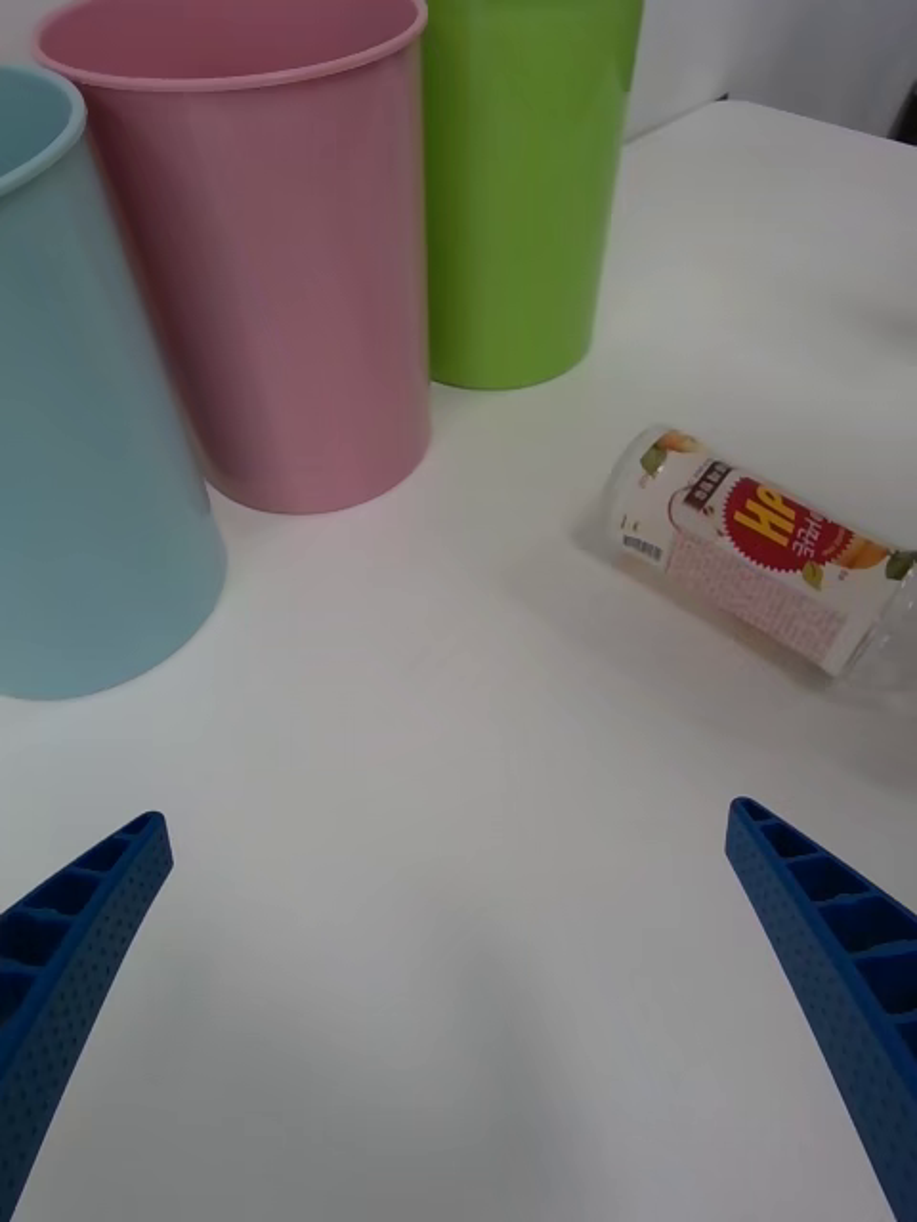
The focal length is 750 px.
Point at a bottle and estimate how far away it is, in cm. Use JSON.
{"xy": [849, 604], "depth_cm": 30.4}
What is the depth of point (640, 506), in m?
0.345
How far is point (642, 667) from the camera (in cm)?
35.8
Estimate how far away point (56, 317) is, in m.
0.229
